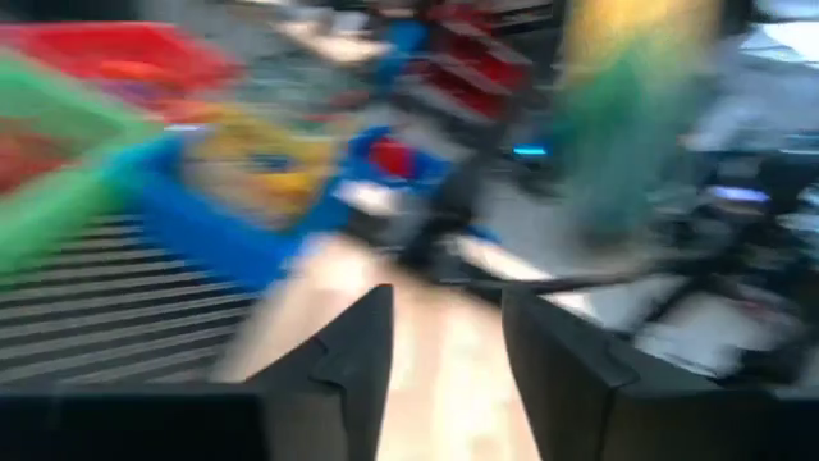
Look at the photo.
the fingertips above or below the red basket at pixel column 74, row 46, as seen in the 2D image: below
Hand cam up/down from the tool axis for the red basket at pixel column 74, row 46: up
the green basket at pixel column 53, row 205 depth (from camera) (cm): 20.1
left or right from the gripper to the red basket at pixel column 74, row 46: left
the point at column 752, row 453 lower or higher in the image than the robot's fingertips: lower
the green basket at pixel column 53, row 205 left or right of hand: left
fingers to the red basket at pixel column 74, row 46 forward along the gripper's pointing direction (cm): 23.8
